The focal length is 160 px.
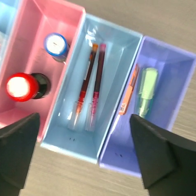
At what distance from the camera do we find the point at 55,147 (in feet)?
0.64

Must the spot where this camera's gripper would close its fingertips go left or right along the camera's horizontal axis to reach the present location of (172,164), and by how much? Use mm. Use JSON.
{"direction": "right", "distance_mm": 48}

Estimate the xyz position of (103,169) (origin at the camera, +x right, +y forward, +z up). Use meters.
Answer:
(0.009, 0.281, -0.126)

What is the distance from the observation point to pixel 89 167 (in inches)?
10.98

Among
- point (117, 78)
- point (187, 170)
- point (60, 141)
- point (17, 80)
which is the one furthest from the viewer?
point (117, 78)

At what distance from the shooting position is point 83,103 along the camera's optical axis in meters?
0.26

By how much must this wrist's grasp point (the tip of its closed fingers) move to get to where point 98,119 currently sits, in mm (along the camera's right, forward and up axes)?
(14, 121, -17)

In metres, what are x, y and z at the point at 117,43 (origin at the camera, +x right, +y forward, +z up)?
(0.030, 0.250, 0.084)

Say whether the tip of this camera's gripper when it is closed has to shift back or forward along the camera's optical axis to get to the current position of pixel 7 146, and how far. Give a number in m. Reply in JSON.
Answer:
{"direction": "back", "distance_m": 0.061}

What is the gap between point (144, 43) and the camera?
207mm

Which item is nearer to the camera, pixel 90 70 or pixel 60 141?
pixel 60 141

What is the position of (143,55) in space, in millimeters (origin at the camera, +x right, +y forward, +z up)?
(72, 262, 68)

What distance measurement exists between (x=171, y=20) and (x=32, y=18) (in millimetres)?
215

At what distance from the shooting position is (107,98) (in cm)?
26.0

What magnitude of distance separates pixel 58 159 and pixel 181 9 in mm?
322

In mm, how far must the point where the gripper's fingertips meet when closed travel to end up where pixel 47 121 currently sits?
66

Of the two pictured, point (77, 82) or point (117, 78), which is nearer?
point (117, 78)

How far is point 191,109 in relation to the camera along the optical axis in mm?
283

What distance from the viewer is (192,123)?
28.6 centimetres

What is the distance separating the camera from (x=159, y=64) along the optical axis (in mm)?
267

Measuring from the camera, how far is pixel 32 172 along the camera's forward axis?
0.27 m

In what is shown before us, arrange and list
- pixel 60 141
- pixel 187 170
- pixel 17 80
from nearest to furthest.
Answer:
pixel 187 170, pixel 17 80, pixel 60 141

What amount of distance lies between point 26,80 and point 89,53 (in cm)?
11.5

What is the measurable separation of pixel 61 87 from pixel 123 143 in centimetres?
15.5

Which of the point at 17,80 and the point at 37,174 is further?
the point at 37,174

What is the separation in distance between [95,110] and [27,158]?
15.8cm

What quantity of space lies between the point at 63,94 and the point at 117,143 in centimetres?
12.5
